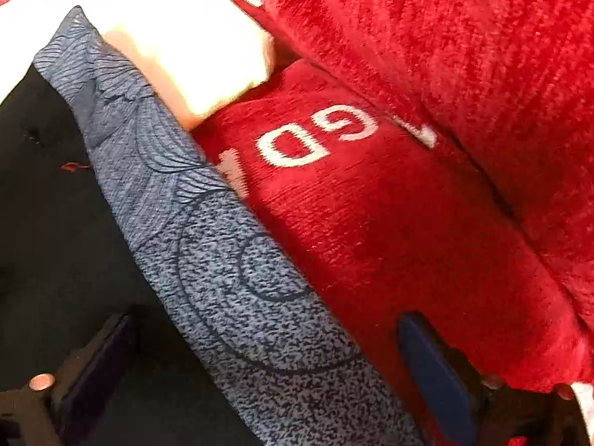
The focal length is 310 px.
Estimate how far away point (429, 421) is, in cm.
8.5
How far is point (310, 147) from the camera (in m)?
0.14
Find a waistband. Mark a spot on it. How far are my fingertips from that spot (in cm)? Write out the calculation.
Where the fingertips would meet: pixel (268, 312), depth ≈ 12.9 cm
Waistband: pixel (223, 287), depth ≈ 10.8 cm
Forward = object depth - fingertip depth = 10.8 - 12.9 = -2.1 cm
Right of the fingertips ≈ -1.6 cm
Down from the fingertips ≈ -1.5 cm
Distance = √(forward² + right² + down²) = √((-2.1)² + (-1.6)² + (-1.5)²) = 3.0 cm
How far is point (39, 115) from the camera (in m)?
0.16
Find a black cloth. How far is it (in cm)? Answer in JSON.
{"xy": [36, 237], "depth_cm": 12.4}
